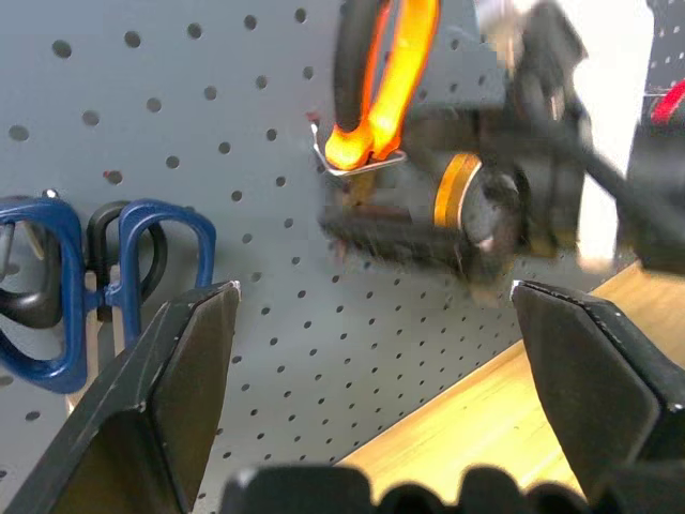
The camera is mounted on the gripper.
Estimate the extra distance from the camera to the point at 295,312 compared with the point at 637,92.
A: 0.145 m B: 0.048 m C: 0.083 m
A
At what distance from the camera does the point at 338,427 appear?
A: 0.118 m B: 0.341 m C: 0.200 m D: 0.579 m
B
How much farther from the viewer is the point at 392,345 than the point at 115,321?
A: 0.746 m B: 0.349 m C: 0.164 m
C
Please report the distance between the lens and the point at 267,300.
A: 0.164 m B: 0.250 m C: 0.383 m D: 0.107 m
B
